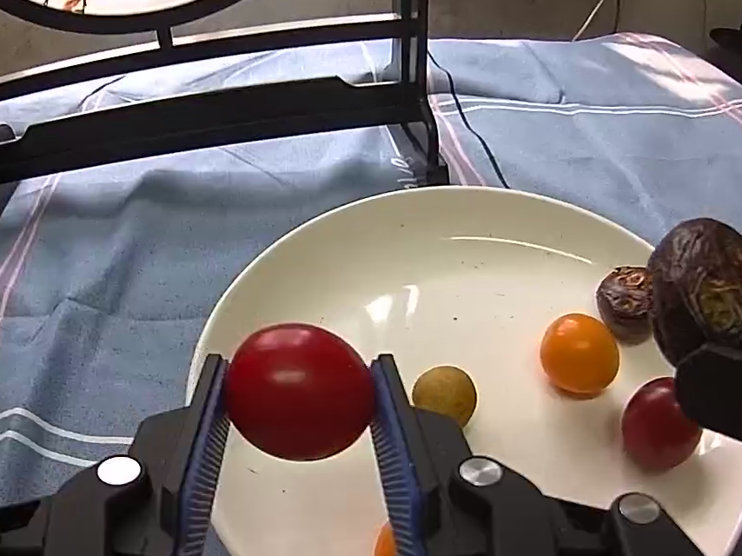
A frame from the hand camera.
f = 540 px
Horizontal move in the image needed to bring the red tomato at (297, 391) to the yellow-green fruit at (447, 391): right.
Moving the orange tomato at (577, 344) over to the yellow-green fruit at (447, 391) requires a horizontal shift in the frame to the left.
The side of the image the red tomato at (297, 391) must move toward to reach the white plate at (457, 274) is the right.
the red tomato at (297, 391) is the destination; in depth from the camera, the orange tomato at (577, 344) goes closer
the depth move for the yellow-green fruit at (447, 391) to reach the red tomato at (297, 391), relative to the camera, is closer
